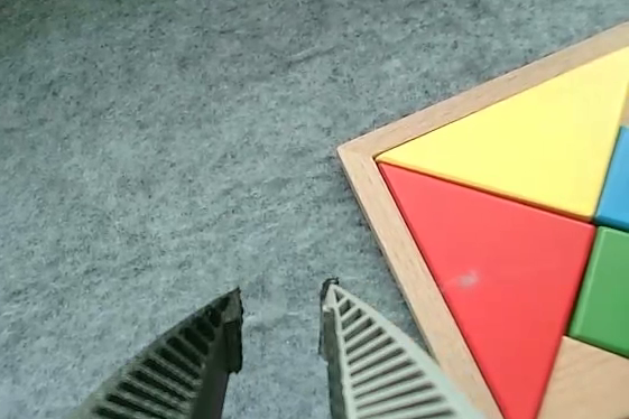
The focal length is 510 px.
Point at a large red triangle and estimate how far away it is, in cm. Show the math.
Position in the image: (506, 259)
Opposite edges: (448, 306), (593, 234)
Size in the image = √((593 − 448)² + (306 − 234)²) = 162 px
Actual size ≈ 4.7 cm
Depth = focal length × actual size / size in the image = 510 × 4.7 / 162 = 14.8 cm
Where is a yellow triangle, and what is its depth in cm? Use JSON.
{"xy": [537, 147], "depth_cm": 16.4}
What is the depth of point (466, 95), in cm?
17.9
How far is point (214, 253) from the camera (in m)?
0.190
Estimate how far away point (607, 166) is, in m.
0.157
